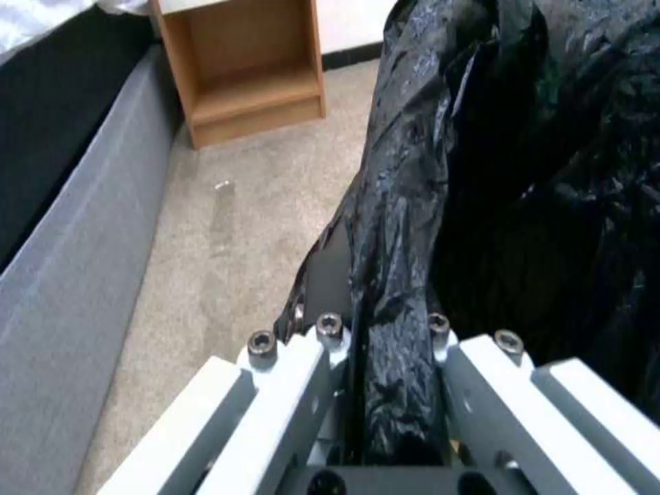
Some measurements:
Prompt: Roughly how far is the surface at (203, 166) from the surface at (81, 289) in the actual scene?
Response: 49.5 centimeters.

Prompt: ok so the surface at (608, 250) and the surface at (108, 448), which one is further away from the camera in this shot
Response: The surface at (108, 448).

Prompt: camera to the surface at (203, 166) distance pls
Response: 92.7 centimeters.

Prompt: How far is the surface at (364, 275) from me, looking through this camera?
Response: 10.2 centimeters.

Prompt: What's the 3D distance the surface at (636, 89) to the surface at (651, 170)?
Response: 2.9 centimeters.

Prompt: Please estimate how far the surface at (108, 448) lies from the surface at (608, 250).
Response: 56.6 centimeters.

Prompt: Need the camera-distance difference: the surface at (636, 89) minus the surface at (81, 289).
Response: -33.0 centimeters.

